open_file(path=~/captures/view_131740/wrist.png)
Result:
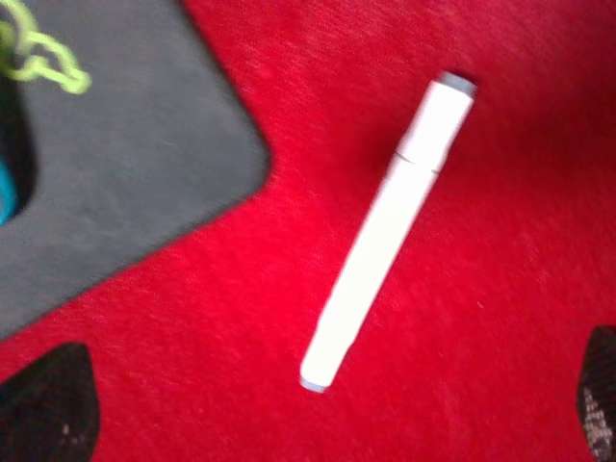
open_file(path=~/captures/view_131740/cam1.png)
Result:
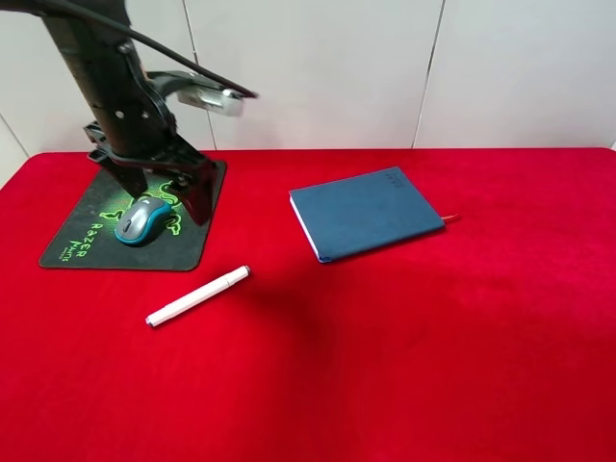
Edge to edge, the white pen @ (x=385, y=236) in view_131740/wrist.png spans 0.019 m.
